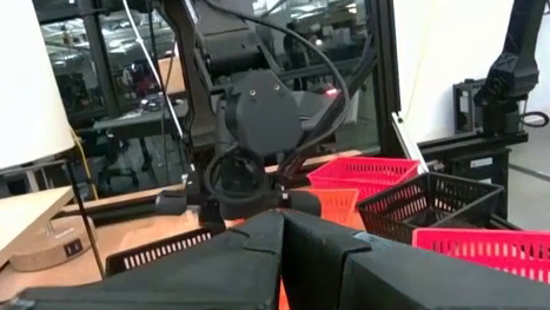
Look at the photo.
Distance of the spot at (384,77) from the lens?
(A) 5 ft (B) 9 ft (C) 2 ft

(C) 2 ft

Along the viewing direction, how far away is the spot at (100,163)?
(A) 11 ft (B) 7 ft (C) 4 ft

(A) 11 ft

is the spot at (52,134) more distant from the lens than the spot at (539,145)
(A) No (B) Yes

(A) No

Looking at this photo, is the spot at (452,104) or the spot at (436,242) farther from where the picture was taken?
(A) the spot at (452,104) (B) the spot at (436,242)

(A) the spot at (452,104)

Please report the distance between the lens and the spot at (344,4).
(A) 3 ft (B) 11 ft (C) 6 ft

(B) 11 ft

